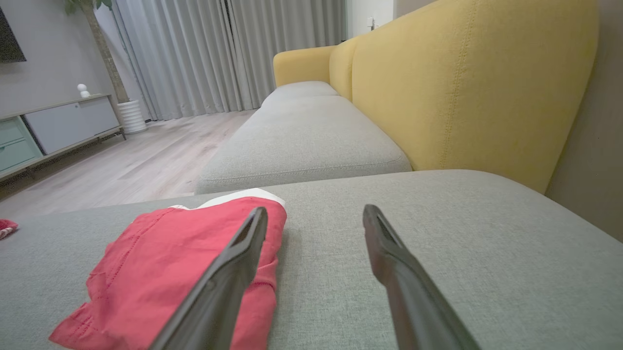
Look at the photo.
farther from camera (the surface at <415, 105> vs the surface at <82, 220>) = the surface at <415, 105>
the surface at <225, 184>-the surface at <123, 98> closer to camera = the surface at <225, 184>
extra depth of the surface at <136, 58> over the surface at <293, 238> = 2.816 m
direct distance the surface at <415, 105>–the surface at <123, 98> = 3.371 m
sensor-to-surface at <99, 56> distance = 2.600 m
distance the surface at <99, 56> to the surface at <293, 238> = 3.706 m
